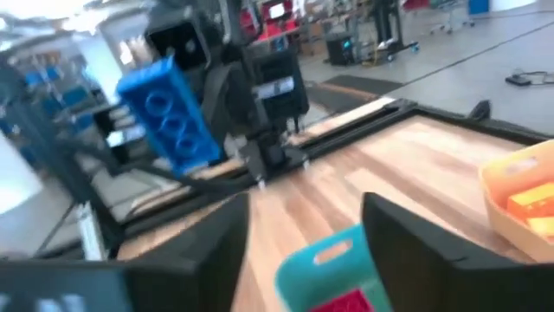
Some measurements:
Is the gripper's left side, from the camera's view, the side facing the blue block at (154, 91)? yes
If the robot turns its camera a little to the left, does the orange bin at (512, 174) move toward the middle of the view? no
